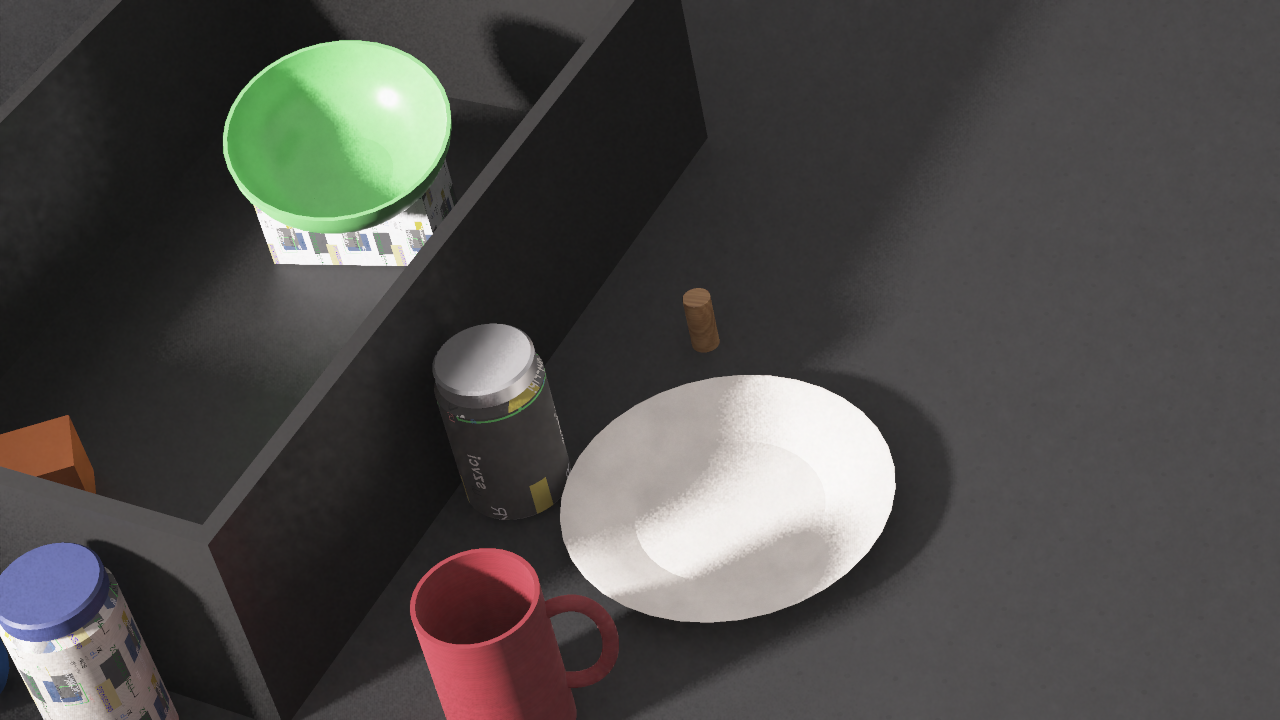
depth of the plate at (727,498) = 5.5 feet.
depth of the mug at (508,661) = 4.9 feet.
depth of the jar at (501,421) = 5.3 feet.
depth of the cylinder at (701,320) = 5.8 feet.
depth of point (681,441) = 5.6 feet.
depth of point (634,288) = 6.1 feet.
3D distance between the jar at (501,421) and the cylinder at (701,320) = 0.6 feet.
